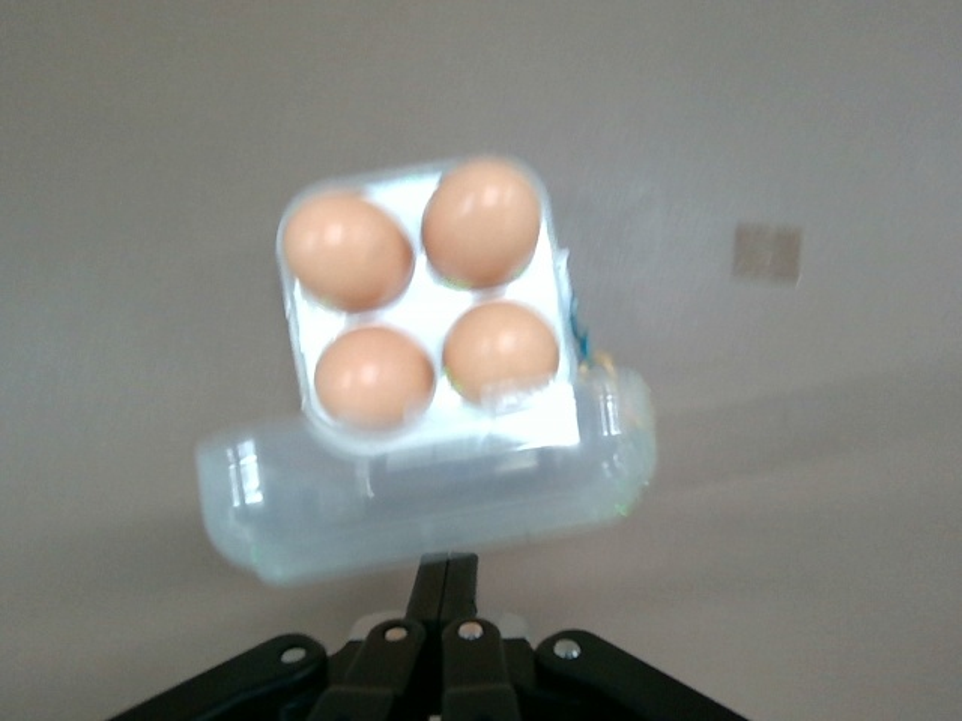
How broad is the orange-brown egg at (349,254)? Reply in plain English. The true width of the orange-brown egg at (349,254) is 4.3 centimeters.
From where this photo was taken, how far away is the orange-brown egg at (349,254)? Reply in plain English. The orange-brown egg at (349,254) has a depth from the camera of 19.1 centimeters.
